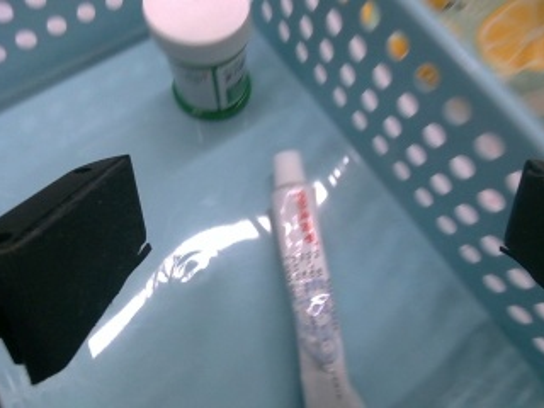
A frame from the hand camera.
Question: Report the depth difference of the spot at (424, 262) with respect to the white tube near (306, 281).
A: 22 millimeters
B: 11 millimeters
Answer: A

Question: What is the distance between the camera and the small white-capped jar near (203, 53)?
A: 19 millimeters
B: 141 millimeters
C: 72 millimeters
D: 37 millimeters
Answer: B

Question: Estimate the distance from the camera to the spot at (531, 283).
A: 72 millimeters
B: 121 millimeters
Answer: B

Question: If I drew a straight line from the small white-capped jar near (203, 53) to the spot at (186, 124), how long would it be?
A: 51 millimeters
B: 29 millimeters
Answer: A

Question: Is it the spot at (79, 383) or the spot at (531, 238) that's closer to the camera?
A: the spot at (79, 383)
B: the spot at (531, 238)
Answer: B

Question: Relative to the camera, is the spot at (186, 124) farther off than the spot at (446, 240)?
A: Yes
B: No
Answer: A

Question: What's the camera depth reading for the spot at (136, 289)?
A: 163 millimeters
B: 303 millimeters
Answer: A

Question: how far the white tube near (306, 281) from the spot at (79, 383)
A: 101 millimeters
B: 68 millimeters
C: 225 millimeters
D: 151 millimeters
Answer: A

